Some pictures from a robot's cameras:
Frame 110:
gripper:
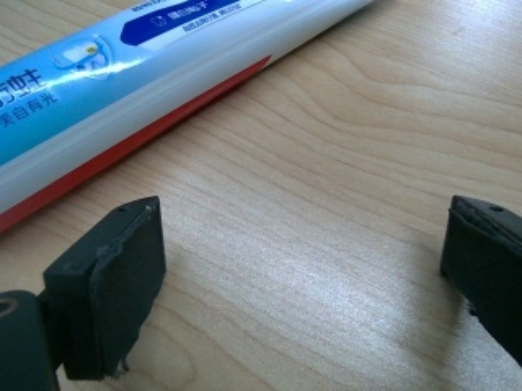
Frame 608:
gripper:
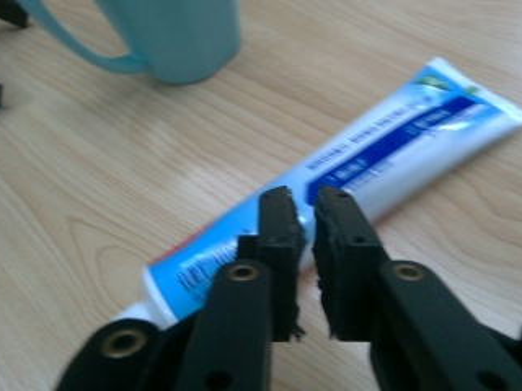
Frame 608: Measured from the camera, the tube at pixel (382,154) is 15.1 cm away.
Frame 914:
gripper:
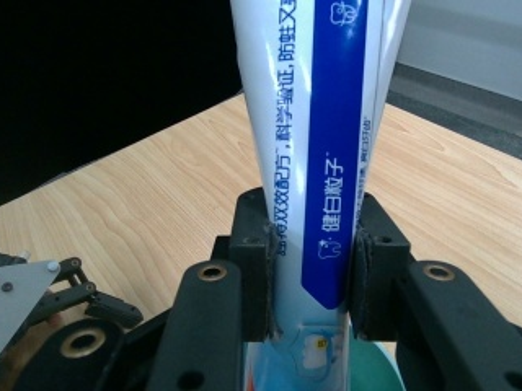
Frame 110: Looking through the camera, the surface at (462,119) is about 12.7 cm away.
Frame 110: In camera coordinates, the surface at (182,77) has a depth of 11.1 cm.
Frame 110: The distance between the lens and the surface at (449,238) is 8.4 cm.
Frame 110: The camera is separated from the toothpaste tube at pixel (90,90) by 9.9 cm.
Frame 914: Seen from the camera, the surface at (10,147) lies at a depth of 58.5 cm.
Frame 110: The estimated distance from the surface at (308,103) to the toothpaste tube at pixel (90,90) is 7.4 cm.
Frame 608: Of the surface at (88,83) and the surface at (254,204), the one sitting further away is the surface at (88,83).
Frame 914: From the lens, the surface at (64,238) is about 37.3 cm away.
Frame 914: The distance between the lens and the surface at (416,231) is 32.8 cm.
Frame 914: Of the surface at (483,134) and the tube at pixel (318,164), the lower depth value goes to the tube at pixel (318,164).
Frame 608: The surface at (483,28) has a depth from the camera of 21.2 cm.
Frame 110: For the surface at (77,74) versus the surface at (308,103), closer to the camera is the surface at (77,74).
